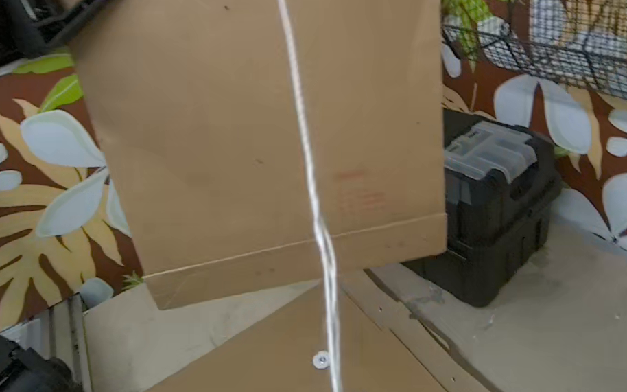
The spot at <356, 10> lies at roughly twenty-nine centimetres from the camera.
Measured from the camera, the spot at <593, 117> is sixty-six centimetres away.
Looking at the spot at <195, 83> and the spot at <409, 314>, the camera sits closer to the spot at <195, 83>.
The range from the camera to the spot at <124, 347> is seventy-two centimetres.
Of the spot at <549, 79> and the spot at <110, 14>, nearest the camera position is the spot at <110, 14>.
